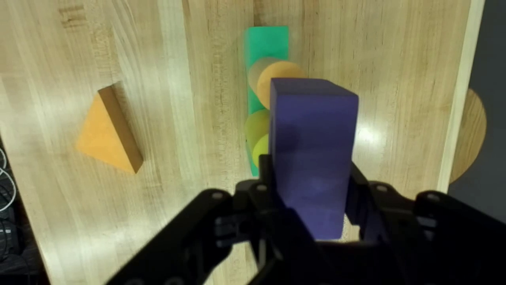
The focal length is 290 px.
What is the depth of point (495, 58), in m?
0.768
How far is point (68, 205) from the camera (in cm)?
39.1
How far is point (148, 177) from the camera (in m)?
0.389
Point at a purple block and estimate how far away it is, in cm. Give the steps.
Pixel: (316, 150)
Opposite edges: (272, 157), (351, 160)
Size in the image = √((351 − 272)² + (160 − 157)²) = 79 px
Physical size ≈ 3.9 cm
Depth = focal length × physical size / size in the image = 290 × 3.9 / 79 = 14.3 cm
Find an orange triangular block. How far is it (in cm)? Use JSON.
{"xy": [104, 136], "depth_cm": 32.7}
